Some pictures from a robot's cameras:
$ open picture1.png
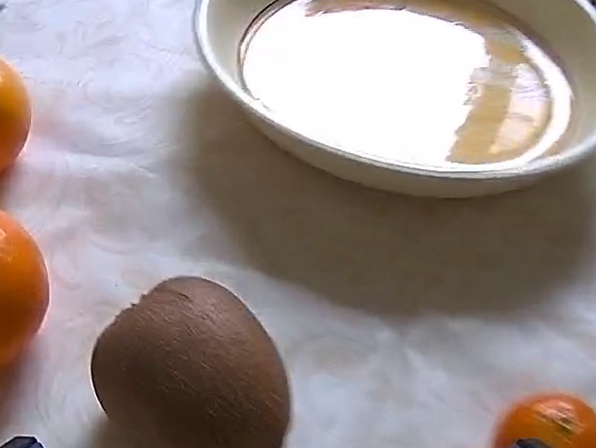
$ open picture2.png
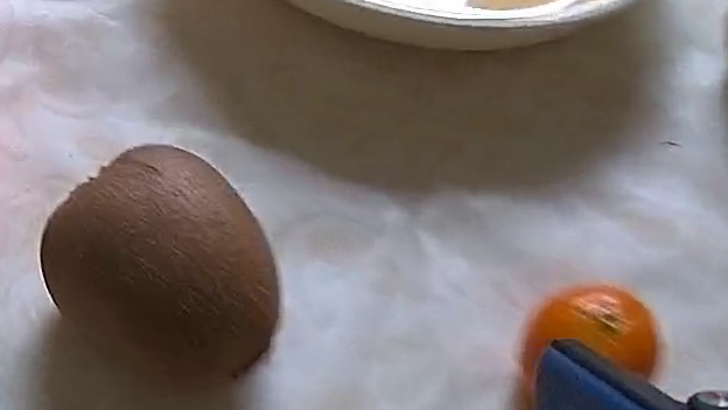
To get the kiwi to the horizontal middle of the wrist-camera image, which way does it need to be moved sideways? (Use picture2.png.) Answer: right
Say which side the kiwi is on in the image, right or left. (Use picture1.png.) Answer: left
